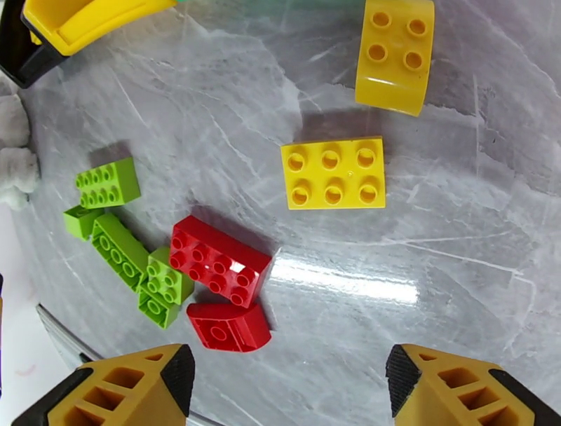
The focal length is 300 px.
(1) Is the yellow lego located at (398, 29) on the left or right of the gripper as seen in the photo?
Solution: right
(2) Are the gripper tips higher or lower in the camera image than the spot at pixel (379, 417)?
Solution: Higher.
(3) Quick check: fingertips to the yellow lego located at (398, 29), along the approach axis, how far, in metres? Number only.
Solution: 0.069
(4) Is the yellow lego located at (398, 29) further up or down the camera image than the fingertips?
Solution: Up.
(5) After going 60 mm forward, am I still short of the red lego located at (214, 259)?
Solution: Yes.
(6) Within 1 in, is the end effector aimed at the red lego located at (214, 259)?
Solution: No.
